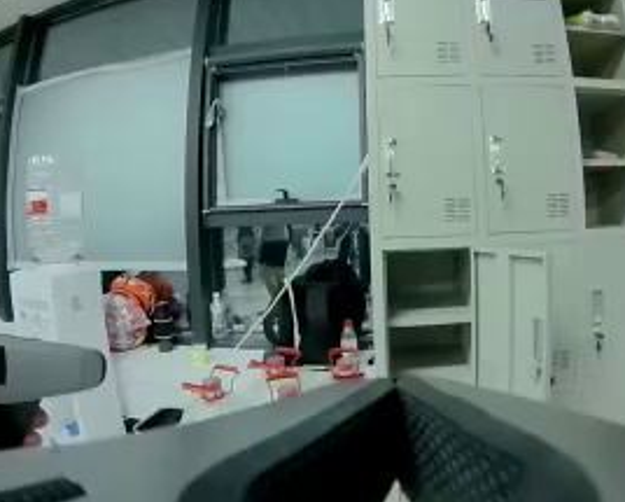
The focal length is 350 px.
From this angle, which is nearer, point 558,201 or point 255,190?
point 558,201

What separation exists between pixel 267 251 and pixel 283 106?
75.6cm

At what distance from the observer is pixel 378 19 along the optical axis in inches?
34.01

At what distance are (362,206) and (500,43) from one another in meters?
0.976

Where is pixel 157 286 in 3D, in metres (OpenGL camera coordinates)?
(-0.875, -0.206, -1.989)

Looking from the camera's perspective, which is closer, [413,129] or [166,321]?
[413,129]

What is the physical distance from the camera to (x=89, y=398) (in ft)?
4.722

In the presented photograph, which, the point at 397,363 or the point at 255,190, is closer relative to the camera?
the point at 397,363

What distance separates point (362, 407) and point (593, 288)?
104.0 centimetres

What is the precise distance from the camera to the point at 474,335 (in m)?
0.885

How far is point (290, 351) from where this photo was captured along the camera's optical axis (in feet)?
4.566

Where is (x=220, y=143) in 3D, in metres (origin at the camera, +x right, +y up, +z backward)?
(-0.501, 0.556, -1.826)

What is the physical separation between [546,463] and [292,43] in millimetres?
1908

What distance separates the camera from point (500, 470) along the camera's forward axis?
5.8 cm

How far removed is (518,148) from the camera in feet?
2.652

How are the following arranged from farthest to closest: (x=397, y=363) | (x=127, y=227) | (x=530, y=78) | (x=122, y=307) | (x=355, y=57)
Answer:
(x=127, y=227), (x=122, y=307), (x=355, y=57), (x=397, y=363), (x=530, y=78)

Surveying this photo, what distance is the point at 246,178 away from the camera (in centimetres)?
181.7

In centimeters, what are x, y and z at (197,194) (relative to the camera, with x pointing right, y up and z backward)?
(-58.3, 27.0, -176.0)

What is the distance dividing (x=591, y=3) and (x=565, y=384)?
1330mm

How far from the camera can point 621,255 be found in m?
0.759

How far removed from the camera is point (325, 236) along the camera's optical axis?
1.760 meters

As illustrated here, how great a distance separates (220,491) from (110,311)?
2.010 metres

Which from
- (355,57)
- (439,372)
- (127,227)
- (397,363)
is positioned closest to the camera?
(439,372)
